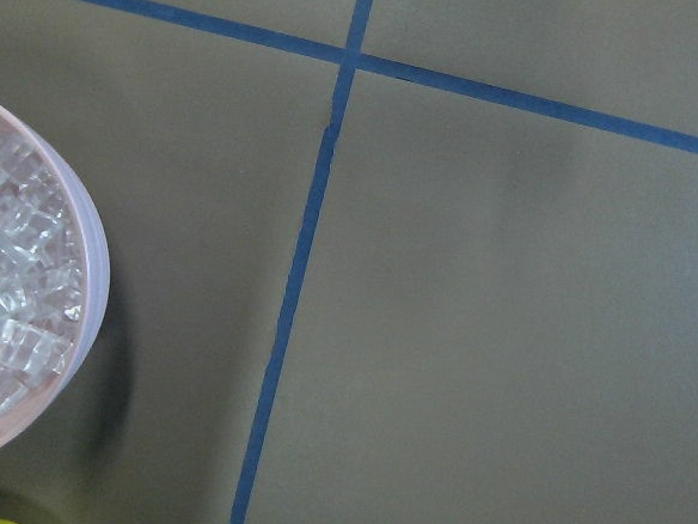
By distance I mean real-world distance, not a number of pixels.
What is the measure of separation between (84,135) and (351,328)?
8.44 inches

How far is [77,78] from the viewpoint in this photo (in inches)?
14.00

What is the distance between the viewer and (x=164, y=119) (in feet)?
1.17

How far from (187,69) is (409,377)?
0.25 metres

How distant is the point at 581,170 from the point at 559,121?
0.113 feet

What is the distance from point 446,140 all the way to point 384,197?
0.178ft

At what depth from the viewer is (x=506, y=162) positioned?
14.08 inches

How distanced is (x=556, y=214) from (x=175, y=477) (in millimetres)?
308

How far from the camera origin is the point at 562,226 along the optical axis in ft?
1.18

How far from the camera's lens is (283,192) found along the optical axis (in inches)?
14.16

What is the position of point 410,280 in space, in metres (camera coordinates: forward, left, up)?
(0.363, -0.040, -0.012)

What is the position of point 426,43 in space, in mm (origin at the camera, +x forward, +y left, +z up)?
(353, -49, 139)

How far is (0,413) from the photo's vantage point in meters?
0.31

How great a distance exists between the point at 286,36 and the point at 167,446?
28.1 cm

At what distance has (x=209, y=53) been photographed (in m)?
0.35

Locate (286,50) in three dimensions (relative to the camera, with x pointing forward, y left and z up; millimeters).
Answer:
(354, 40, 135)

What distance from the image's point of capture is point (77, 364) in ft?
0.93

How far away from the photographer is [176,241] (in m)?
0.36
